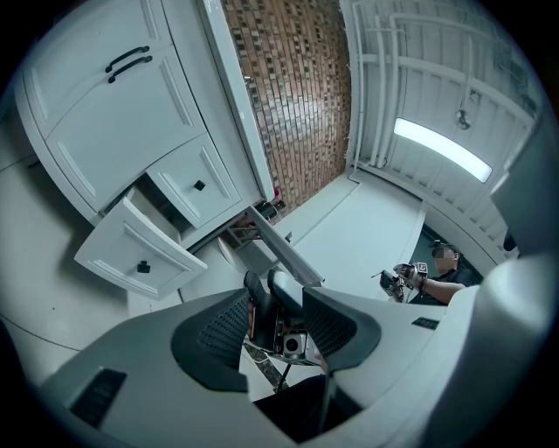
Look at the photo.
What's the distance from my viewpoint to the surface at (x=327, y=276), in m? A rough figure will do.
1.32 metres
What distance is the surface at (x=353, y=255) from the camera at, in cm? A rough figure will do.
140 centimetres
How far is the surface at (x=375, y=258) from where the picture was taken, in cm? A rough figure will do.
132 centimetres
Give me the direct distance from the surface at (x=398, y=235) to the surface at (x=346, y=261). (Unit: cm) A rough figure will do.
85 centimetres
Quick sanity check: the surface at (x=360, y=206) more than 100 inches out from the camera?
no
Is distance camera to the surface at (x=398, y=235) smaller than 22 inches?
no
